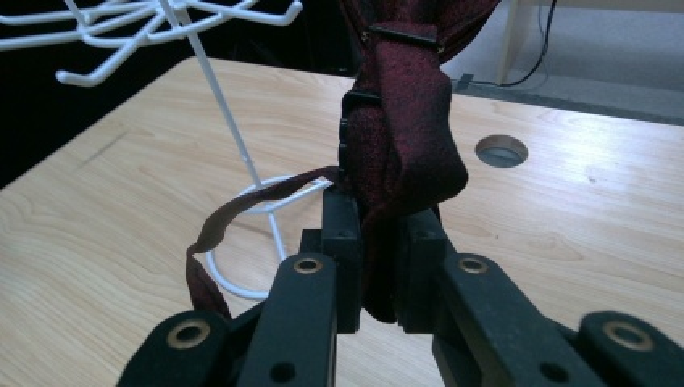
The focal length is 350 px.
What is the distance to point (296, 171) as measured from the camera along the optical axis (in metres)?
0.38

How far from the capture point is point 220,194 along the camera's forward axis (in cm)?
37.6

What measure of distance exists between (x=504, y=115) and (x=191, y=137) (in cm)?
38.4

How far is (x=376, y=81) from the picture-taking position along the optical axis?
0.08m

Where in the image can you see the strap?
(218, 223)

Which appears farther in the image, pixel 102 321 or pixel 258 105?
pixel 258 105

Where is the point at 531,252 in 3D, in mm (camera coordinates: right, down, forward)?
(150, 47, 276)

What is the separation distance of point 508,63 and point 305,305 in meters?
1.74

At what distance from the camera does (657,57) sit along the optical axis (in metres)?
1.44

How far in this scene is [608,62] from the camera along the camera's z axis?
147.6cm

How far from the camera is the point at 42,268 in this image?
1.150 ft

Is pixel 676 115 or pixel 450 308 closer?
pixel 450 308

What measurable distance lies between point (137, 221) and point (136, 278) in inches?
2.89

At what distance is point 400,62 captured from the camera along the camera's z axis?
0.08 meters

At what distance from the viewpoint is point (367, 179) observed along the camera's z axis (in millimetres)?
86

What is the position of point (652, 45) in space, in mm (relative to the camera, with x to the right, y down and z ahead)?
(1325, -627, 1486)

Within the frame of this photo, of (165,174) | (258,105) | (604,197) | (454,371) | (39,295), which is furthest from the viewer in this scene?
(258,105)

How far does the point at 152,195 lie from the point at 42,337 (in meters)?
0.16
